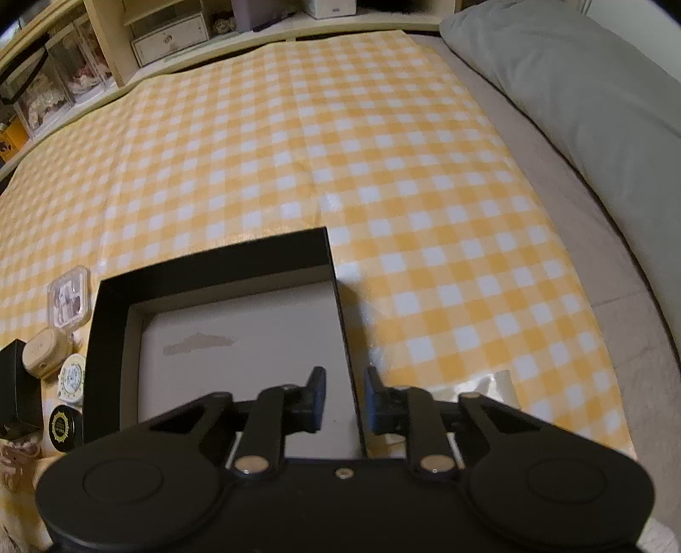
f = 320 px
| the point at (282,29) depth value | 43.8 cm. |
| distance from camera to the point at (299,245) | 22.1 cm. |
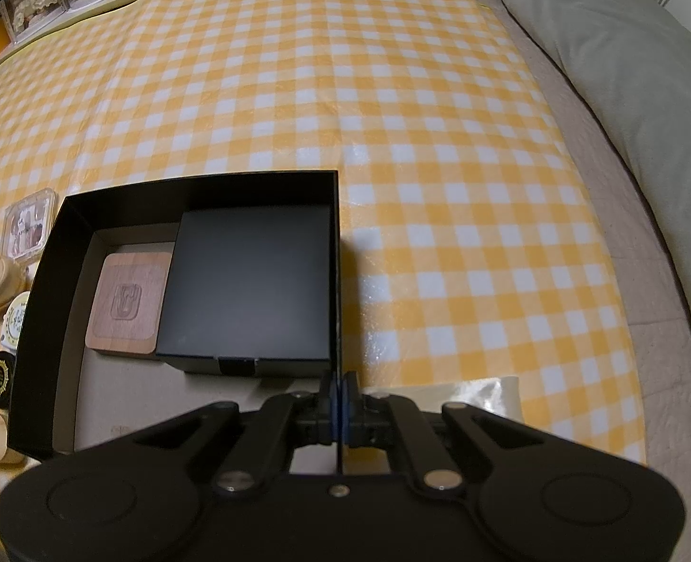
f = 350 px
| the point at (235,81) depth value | 30.5 cm. |
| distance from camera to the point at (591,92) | 31.5 cm. |
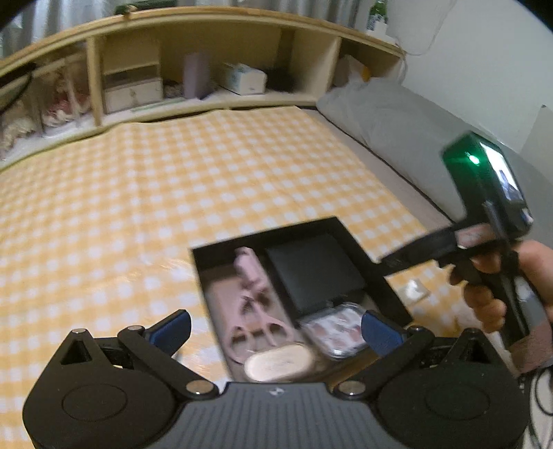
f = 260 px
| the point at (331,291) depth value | 28.5 cm. |
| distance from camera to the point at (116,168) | 41.3 cm. |
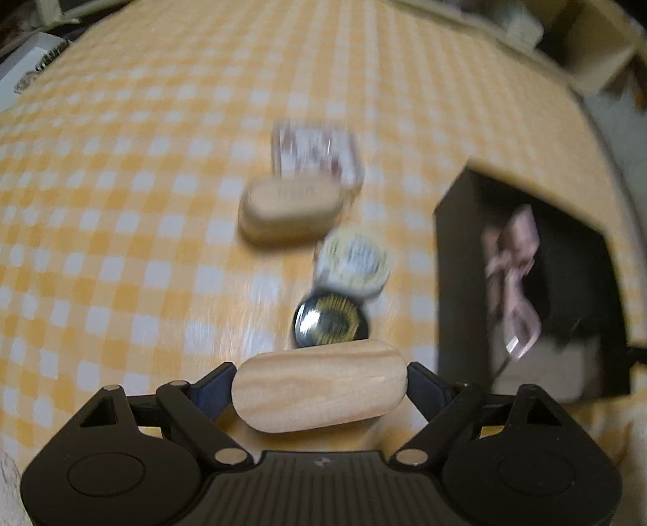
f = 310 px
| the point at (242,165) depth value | 23.5 cm. |
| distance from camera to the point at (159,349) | 16.7 cm. |
